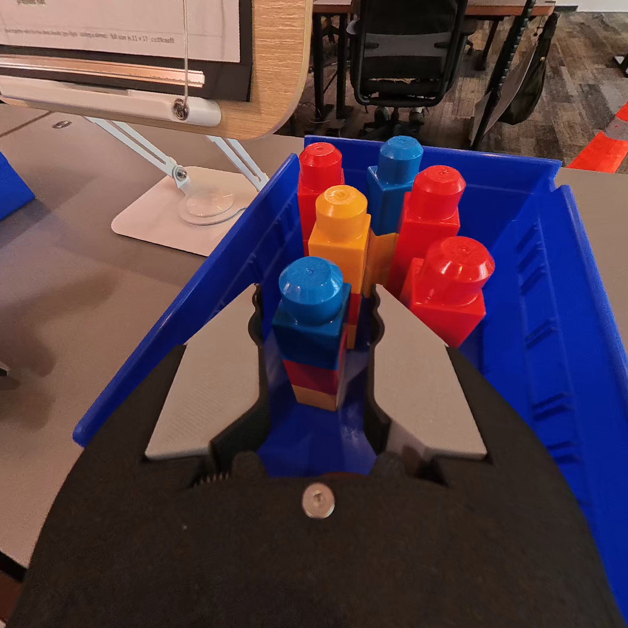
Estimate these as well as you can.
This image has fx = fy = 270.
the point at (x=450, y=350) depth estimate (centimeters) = 9
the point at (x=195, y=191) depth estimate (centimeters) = 38
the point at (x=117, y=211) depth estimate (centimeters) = 38
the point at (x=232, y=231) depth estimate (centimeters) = 18
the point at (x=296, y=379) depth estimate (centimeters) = 17
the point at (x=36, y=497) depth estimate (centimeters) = 19
